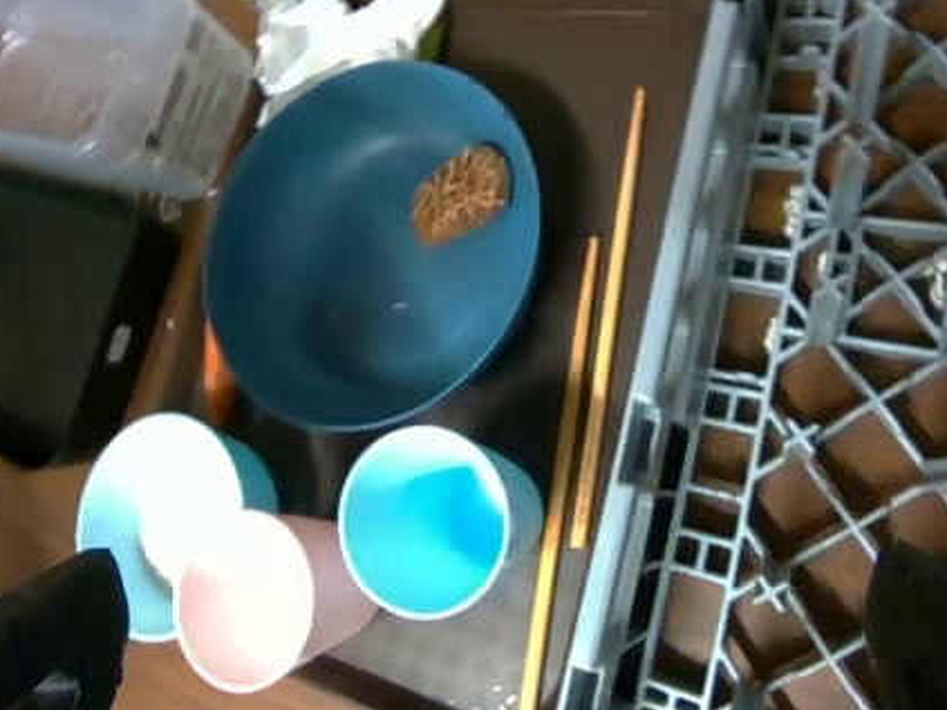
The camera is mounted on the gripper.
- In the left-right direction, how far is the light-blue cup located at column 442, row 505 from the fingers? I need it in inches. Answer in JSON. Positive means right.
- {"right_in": -1.1}
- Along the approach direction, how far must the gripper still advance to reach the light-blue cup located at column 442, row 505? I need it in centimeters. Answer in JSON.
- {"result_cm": 21.5}
